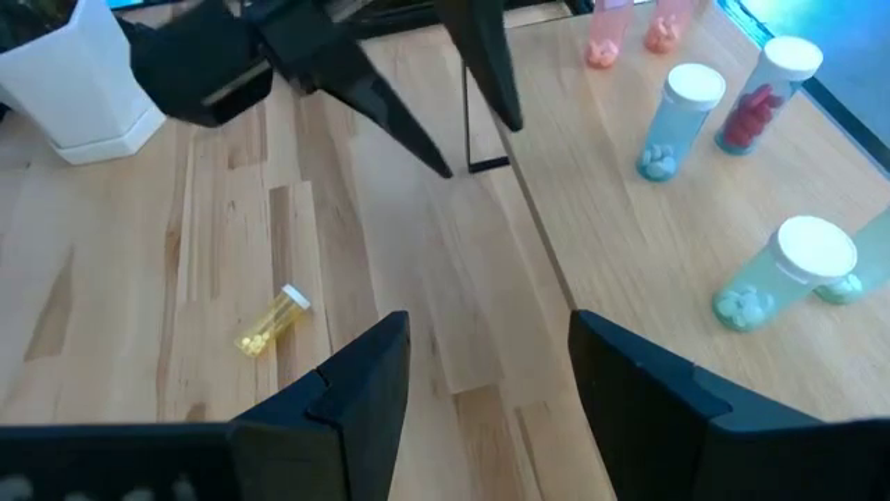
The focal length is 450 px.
Suppose a laser rangefinder on the camera measures both. Which reflection returns sooner, the white cap at x=693, y=84 or the yellow bottle at x=288, y=306?
the white cap
Which would a tape measure from the camera show a bigger reading for, the white cap at x=693, y=84 or the yellow bottle at x=288, y=306?
the yellow bottle
Which of the yellow bottle at x=288, y=306 or the white cap at x=693, y=84 would a right-to-left scan of the image pass over first?
the white cap
Suppose the image were accidentally flipped horizontally. Would the white cap at x=693, y=84 then show up to the right or left of the yellow bottle at x=288, y=306?
left
